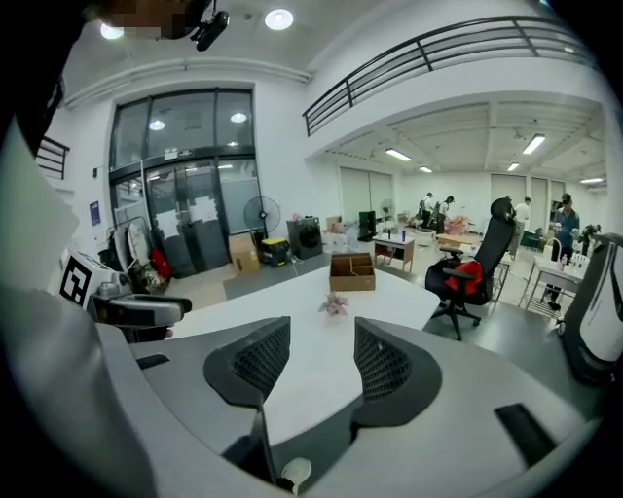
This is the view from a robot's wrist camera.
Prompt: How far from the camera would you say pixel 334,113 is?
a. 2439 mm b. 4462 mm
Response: a. 2439 mm

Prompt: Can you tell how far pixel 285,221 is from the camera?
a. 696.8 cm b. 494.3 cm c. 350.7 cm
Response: c. 350.7 cm

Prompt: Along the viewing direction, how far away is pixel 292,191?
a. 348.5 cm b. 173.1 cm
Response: a. 348.5 cm

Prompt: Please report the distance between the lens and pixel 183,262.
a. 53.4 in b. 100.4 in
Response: b. 100.4 in

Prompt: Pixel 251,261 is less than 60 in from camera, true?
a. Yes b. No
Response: b. No

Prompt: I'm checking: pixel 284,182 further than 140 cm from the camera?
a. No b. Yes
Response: b. Yes

